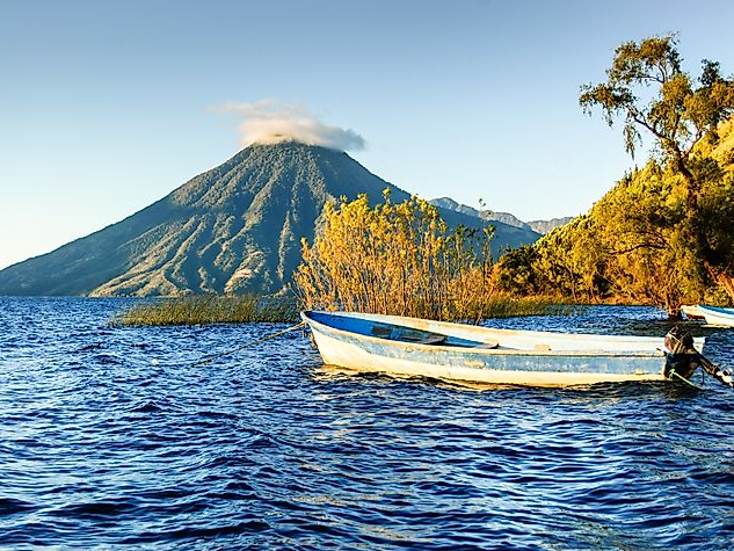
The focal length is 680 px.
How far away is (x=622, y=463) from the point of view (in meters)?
9.68

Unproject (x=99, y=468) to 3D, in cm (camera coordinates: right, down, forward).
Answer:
(-389, 280, 1000)

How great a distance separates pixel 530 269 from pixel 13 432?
6653 cm

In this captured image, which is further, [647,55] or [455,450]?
[647,55]

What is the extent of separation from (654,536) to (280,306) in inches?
1372

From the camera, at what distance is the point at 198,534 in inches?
285

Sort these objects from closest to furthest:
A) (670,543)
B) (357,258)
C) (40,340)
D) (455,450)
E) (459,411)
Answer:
(670,543) → (455,450) → (459,411) → (357,258) → (40,340)

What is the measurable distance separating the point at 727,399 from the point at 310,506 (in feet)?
34.3

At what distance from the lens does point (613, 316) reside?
1890 inches

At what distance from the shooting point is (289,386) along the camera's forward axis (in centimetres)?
1742

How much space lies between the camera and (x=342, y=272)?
2490 cm

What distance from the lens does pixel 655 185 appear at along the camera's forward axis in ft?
147

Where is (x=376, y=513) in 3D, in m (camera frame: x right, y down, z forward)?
(0.11, 2.70, 7.75)

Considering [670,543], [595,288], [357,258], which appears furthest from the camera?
[595,288]

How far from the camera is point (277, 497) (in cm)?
852

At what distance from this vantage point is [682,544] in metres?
6.66

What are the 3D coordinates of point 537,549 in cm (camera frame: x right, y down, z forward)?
(166, 267, 662)

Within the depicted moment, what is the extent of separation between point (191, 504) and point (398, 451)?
3.51 metres

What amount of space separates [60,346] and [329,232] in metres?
14.9

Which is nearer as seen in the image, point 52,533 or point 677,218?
point 52,533

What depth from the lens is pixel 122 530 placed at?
24.3 feet

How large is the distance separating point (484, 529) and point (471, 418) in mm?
5949
